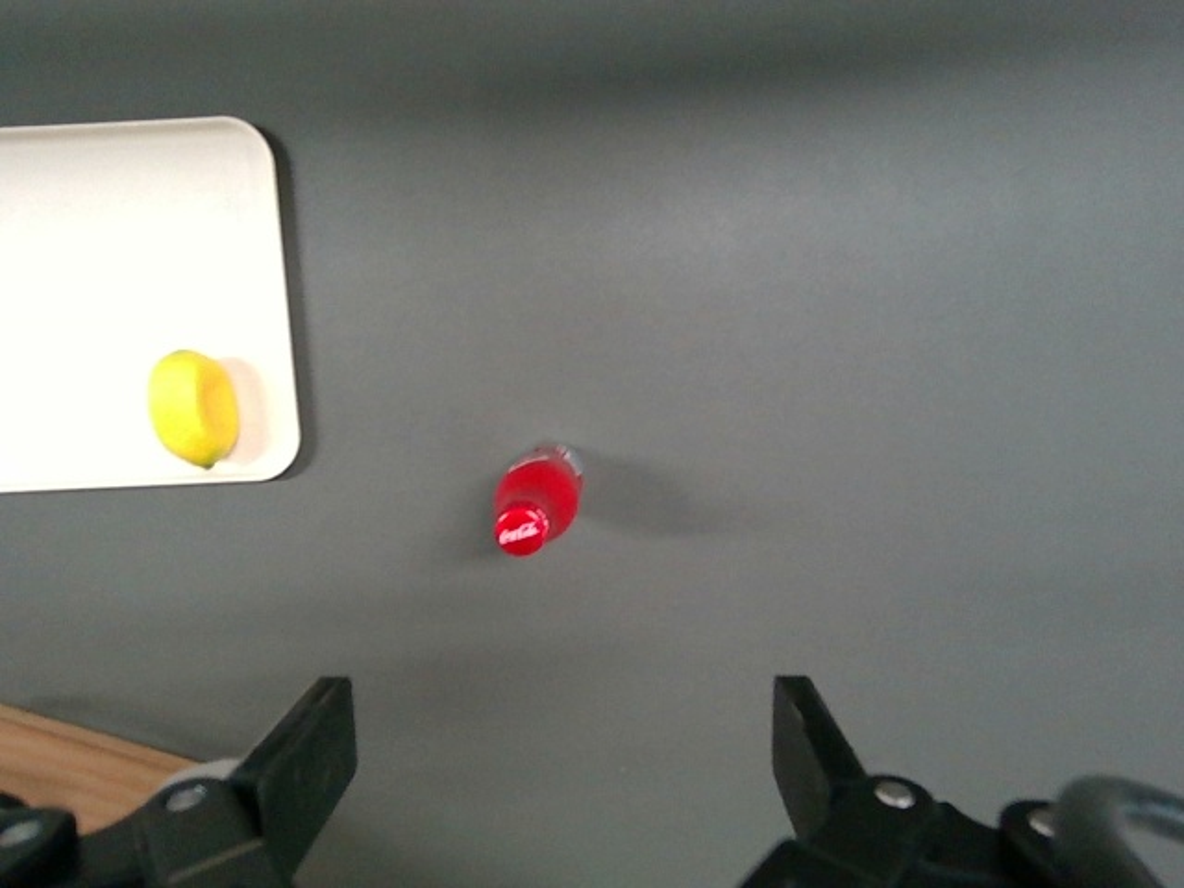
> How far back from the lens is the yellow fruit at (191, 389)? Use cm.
approximately 49.0 centimeters
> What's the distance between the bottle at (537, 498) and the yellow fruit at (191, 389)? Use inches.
approximately 10.5 inches
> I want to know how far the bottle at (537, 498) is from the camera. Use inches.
approximately 16.4 inches
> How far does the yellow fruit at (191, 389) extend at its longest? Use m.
approximately 0.079 meters
